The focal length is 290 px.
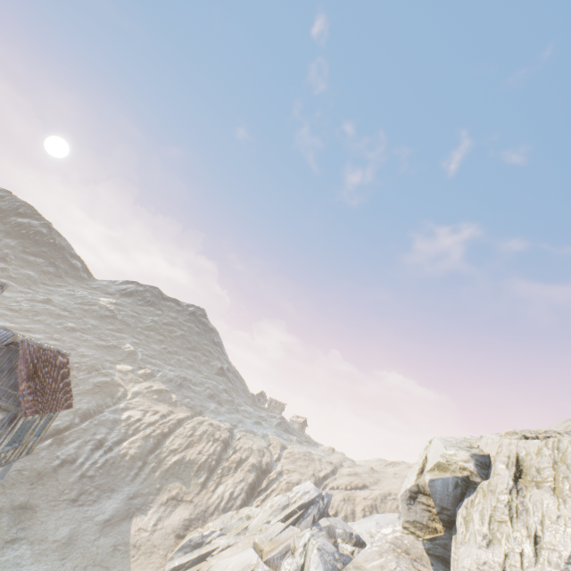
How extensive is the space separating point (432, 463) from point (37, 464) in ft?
133

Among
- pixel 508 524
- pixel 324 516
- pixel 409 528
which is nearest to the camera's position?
pixel 508 524

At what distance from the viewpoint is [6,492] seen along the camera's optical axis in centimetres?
2703

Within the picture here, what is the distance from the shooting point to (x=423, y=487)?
24.7m

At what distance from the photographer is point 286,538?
27.5m

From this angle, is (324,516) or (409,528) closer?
(409,528)

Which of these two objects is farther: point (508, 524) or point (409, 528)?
point (409, 528)

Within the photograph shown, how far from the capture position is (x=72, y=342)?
59.8 metres

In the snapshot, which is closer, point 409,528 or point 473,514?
point 473,514

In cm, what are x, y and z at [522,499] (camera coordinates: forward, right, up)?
(1730, 1435, -1295)

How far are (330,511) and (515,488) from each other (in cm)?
2760

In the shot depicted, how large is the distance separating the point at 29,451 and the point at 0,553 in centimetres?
1305

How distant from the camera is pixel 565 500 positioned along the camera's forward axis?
15.5m

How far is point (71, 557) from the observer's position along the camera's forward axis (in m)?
24.7

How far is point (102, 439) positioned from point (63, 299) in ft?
188

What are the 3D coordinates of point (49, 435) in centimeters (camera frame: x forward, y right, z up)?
(3534, -2921, -1861)

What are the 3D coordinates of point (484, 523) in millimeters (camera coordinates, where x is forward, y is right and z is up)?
(18125, 12603, -15095)

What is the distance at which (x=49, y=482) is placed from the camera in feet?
99.3

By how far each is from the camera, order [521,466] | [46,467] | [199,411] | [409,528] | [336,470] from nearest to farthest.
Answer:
[521,466] < [409,528] < [46,467] < [336,470] < [199,411]

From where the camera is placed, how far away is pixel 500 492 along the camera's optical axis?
18.7m

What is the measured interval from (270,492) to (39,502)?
26371 mm

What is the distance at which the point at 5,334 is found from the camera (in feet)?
55.3

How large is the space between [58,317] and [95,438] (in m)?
42.0
